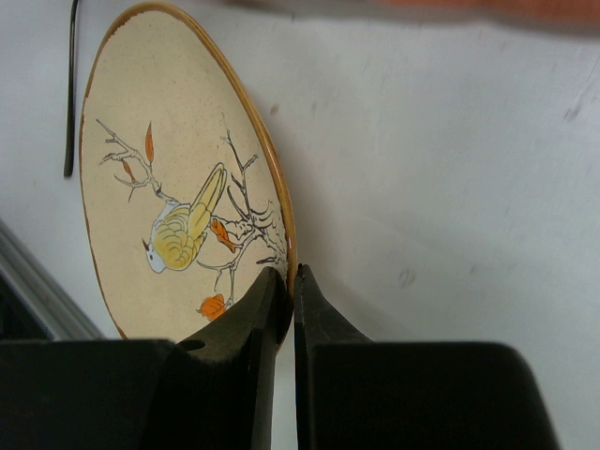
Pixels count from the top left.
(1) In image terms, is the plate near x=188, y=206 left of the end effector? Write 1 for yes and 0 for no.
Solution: 1
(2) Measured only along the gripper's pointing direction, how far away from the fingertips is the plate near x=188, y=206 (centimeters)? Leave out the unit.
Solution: 4.9
